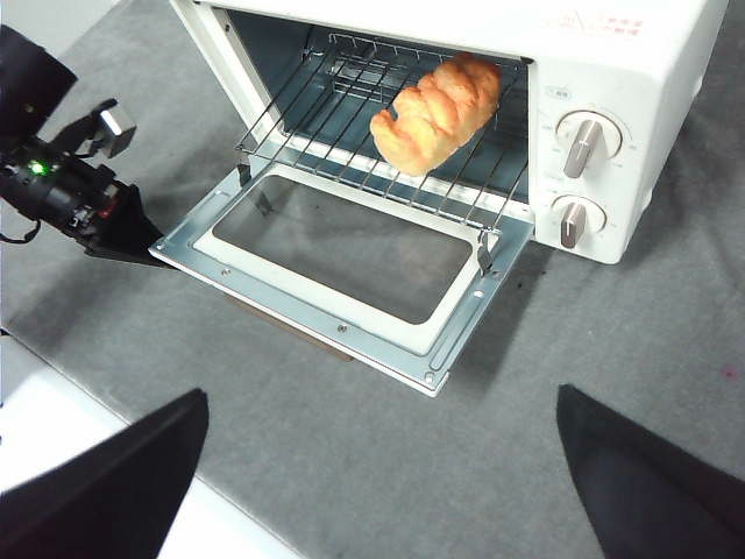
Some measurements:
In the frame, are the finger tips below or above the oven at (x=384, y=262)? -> In the frame, the finger tips are below the oven at (x=384, y=262).
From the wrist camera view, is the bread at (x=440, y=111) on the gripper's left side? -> nope
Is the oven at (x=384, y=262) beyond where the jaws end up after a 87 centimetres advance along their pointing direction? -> nope
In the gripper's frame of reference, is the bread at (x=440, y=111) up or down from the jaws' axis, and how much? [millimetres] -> It's 48 millimetres up in the gripper's frame.
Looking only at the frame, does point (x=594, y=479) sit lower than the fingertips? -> Yep.
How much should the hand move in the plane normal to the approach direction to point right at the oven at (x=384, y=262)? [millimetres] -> It's 2 millimetres right and 88 millimetres down.
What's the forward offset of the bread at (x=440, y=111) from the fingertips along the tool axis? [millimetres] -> Estimated 285 millimetres.
